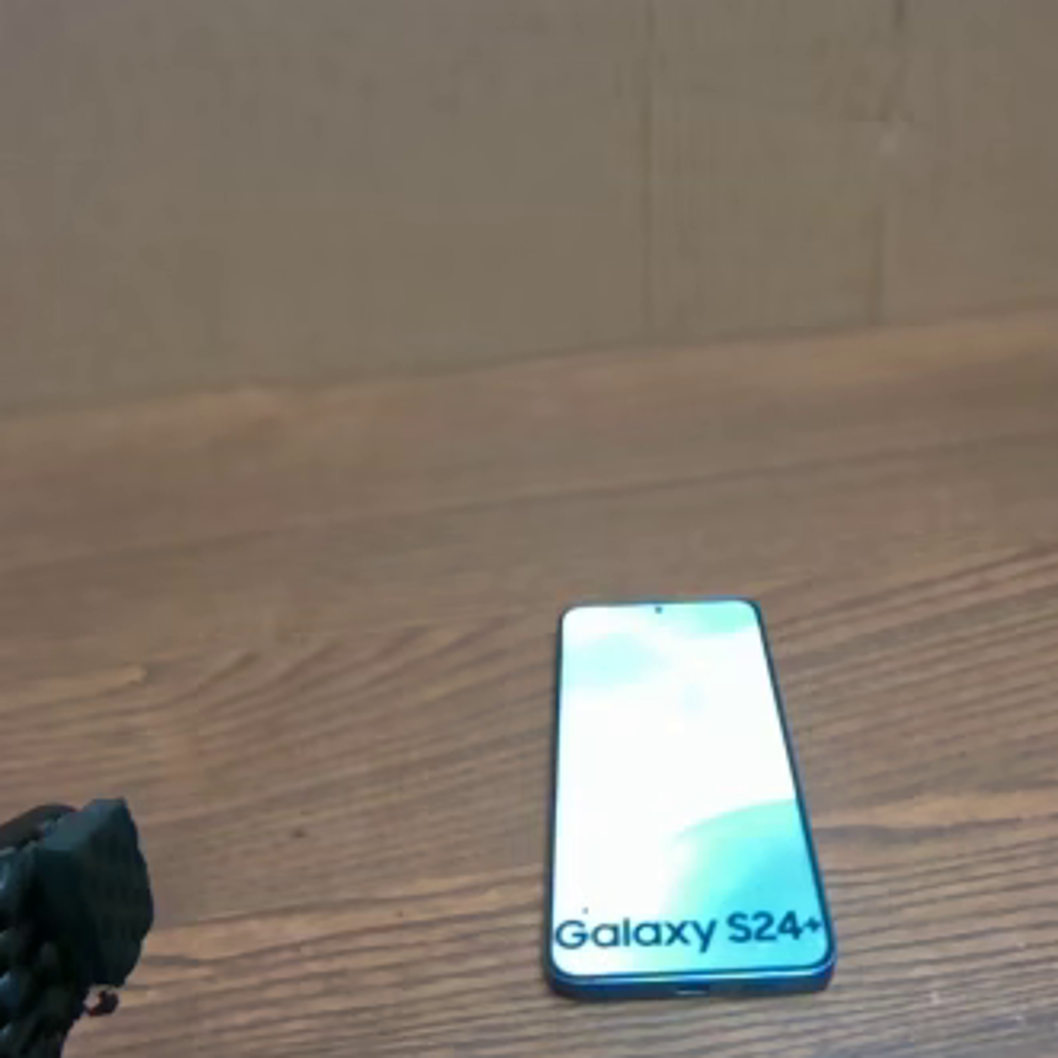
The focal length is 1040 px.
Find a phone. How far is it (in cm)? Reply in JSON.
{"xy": [688, 896], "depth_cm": 28.3}
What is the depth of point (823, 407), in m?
0.56
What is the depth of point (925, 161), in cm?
61.8
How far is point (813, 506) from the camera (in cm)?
47.0
